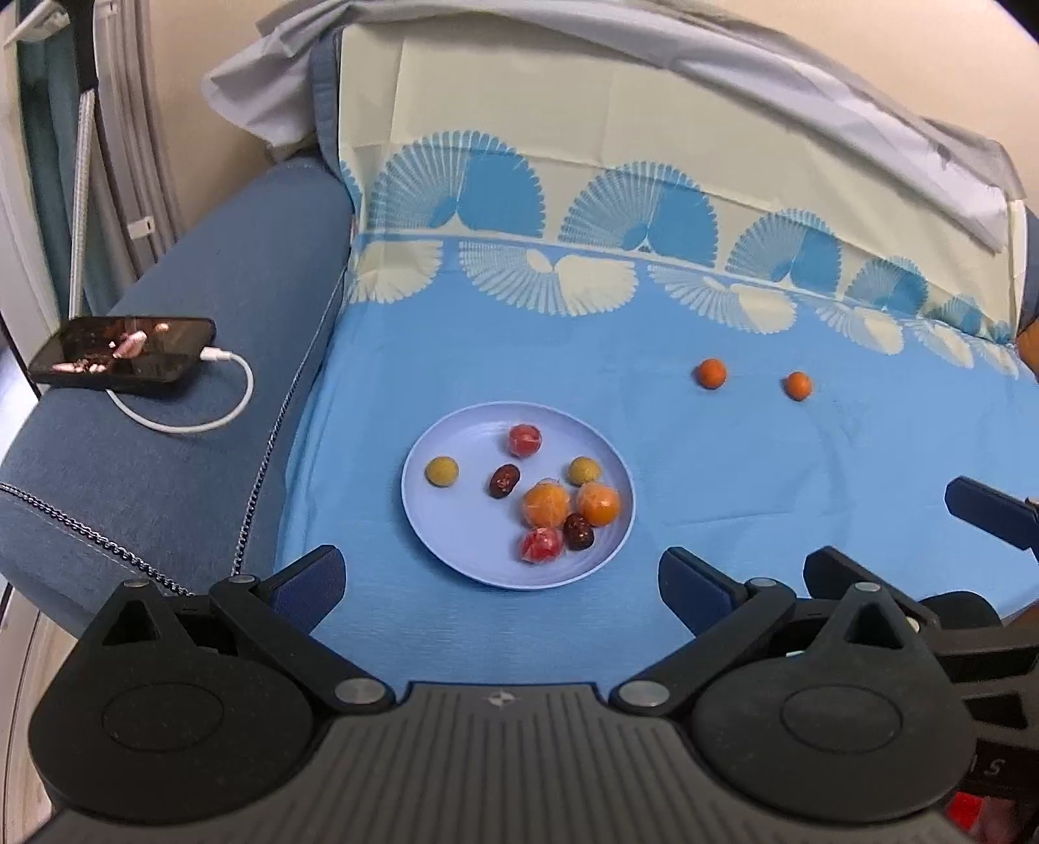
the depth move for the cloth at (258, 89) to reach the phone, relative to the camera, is closer
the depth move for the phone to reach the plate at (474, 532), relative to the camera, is farther
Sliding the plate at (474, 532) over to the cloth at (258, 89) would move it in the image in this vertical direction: up.
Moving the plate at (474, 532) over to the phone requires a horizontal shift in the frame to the left.
